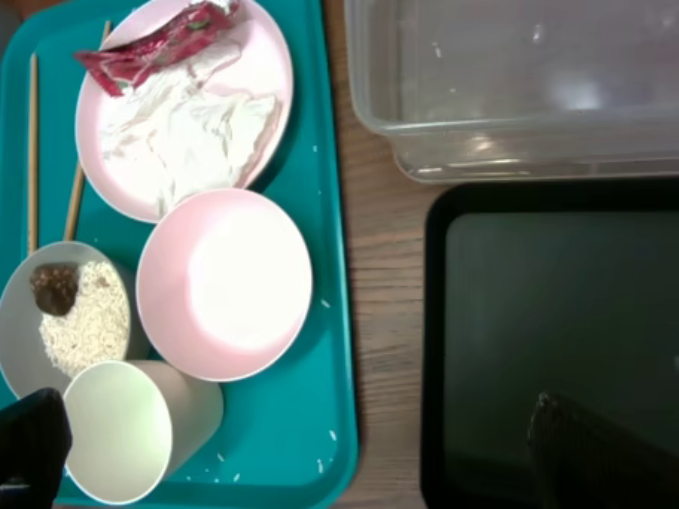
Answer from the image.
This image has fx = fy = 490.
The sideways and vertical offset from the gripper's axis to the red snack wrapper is fourteen centimetres left and four centimetres up.
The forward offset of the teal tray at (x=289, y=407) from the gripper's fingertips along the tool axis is seventeen centimetres.
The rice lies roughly thirty-two centimetres from the fingertips.
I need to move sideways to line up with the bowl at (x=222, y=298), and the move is five centimetres left.
